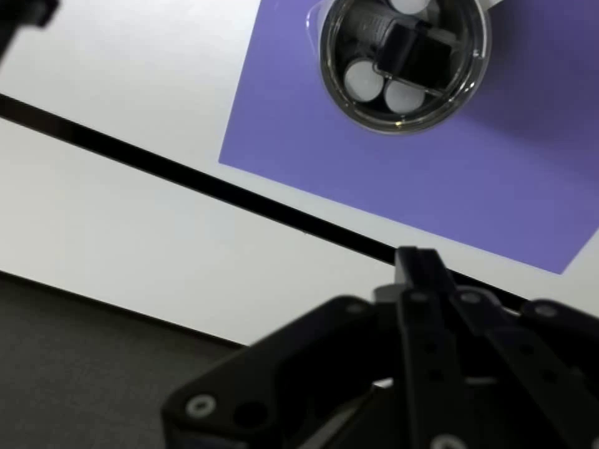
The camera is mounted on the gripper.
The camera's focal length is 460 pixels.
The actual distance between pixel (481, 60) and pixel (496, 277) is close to 0.252 m.
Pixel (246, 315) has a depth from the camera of 0.463 m.
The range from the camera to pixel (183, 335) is 0.481 m.
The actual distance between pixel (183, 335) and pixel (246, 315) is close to 0.072 m.
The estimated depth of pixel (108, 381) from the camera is 0.424 m.
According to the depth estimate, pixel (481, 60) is 0.225 m from the camera.
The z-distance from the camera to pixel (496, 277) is 0.418 m.
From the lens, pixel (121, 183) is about 0.393 m away.
